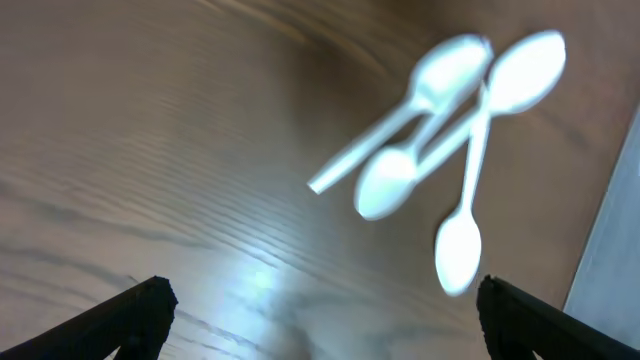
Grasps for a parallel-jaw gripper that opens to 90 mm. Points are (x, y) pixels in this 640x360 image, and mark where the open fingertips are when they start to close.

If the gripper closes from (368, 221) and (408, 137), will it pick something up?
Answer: No

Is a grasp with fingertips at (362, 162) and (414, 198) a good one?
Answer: Yes

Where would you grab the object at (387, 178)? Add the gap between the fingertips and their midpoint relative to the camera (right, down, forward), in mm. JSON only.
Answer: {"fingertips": [[357, 160], [419, 197]], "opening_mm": 60, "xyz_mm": [55, -1, 267]}

